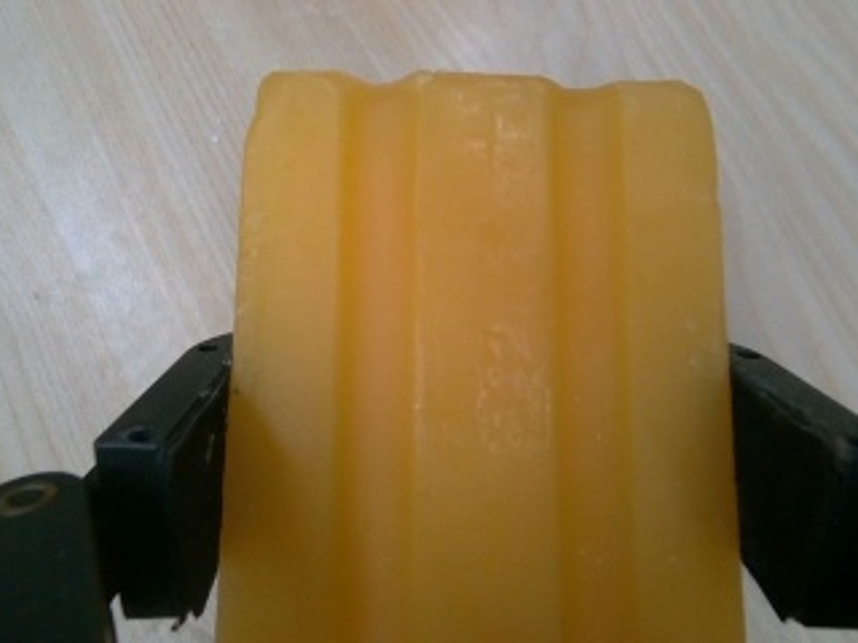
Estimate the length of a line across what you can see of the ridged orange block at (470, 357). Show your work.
Actual span: about 6.7 cm
Endpoints: (234, 357), (727, 357)
Span in pixels = 727 - 234 = 493 px
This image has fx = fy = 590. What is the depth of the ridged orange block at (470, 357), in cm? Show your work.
Depth = focal length * actual span / span in pixels = 590 * 6.7 / 493 = 8.0 cm
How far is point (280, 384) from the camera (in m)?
0.078
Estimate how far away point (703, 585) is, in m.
0.074
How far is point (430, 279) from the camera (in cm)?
7.9
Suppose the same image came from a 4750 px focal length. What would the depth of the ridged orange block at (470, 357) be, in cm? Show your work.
Depth = focal length * actual span / span in pixels = 4750 * 6.7 / 493 = 64.6 cm
